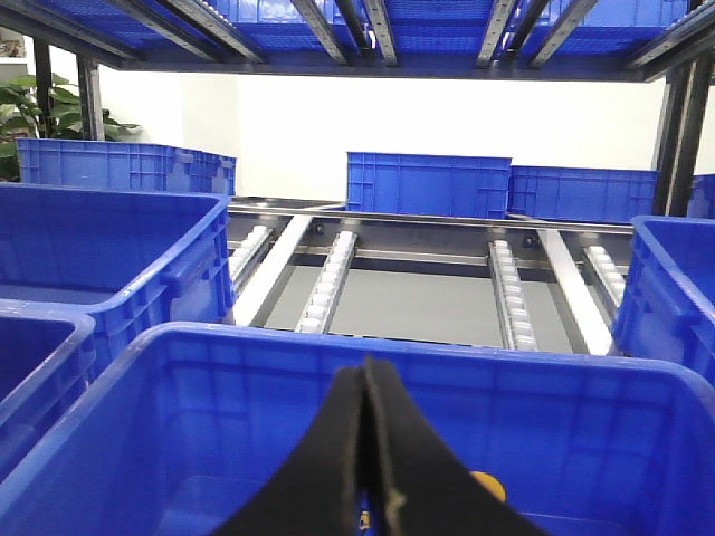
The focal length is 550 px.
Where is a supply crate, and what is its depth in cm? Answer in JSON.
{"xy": [467, 187], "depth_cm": 134.5}
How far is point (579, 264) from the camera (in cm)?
99.4
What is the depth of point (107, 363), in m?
0.48
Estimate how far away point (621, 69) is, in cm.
168.5
